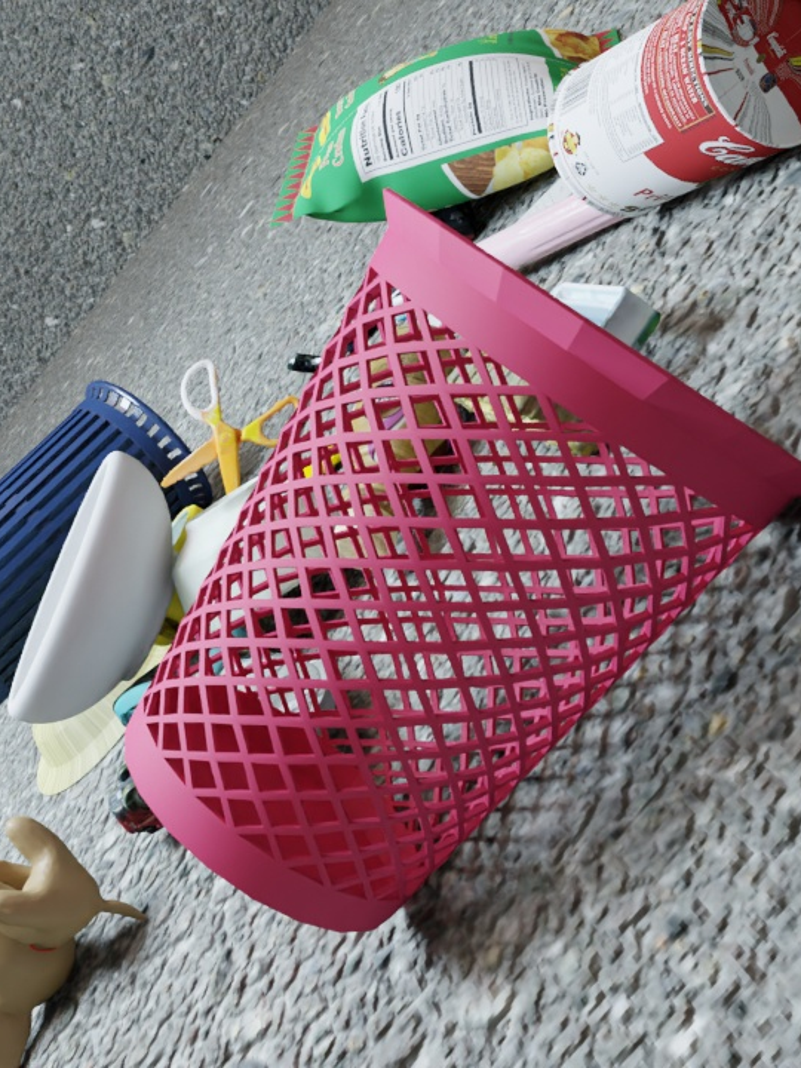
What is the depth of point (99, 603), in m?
0.81
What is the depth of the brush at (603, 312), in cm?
67.8
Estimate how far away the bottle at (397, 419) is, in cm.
76.4
